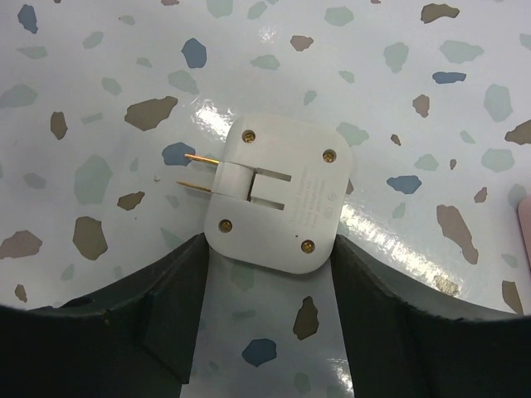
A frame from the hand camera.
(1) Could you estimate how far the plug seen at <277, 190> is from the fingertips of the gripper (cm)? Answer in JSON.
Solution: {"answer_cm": 3}
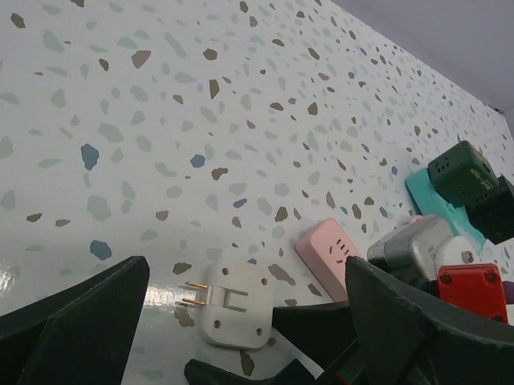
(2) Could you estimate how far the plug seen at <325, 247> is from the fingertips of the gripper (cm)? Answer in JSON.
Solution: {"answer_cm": 18}
